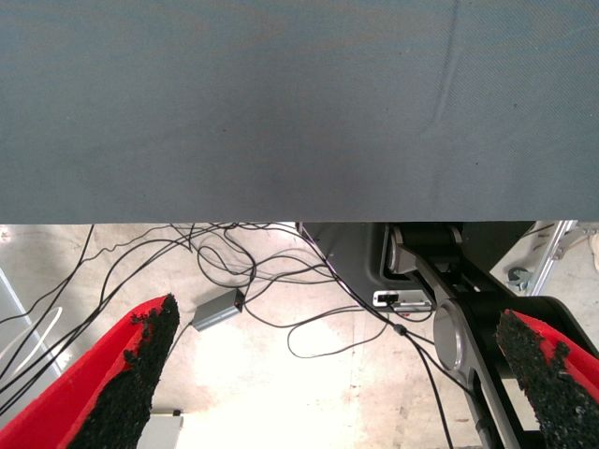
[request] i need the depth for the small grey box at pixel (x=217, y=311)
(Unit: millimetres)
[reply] 1459 millimetres
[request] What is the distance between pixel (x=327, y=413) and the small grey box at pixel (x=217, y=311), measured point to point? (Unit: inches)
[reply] 37.9 inches
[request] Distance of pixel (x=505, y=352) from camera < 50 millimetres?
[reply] no
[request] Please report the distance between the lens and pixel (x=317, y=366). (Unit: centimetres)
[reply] 174.4 centimetres
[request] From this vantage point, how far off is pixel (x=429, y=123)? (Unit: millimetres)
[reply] 219 millimetres
